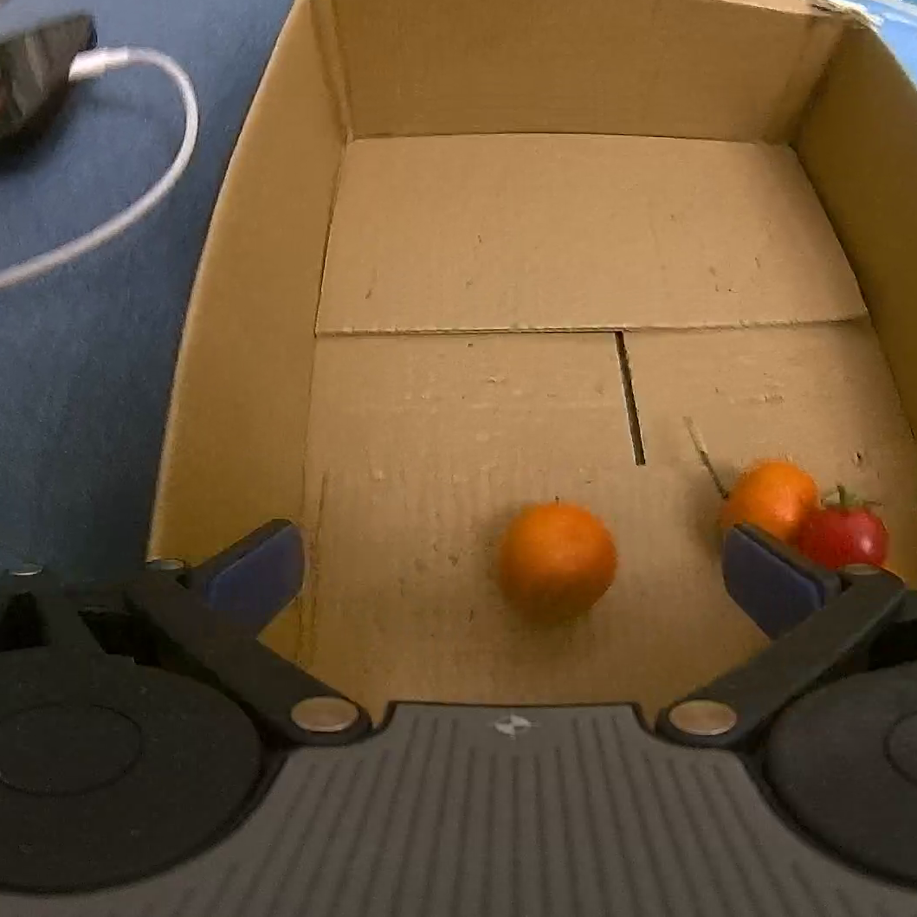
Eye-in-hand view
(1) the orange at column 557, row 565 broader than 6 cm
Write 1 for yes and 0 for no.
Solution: 0
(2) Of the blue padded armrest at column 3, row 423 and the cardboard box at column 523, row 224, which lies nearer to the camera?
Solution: The blue padded armrest is closer to the camera.
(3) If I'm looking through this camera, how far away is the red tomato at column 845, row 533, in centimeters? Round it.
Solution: Close to 19 cm.
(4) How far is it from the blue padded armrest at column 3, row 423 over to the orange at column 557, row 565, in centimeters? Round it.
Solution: roughly 18 cm
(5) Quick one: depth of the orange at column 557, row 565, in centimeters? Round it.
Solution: Approximately 20 cm.
